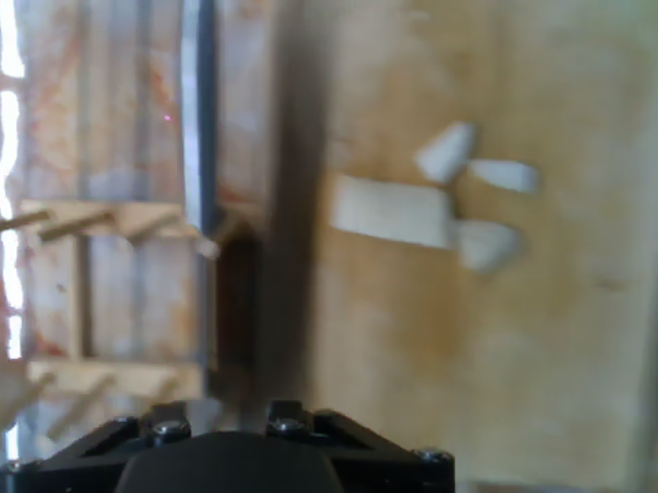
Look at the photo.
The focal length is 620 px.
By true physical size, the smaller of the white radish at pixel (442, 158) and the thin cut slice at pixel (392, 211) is the white radish.
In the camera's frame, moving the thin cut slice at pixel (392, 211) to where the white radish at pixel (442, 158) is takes 2.8 cm to the right, 3.1 cm up and 0.2 cm forward.
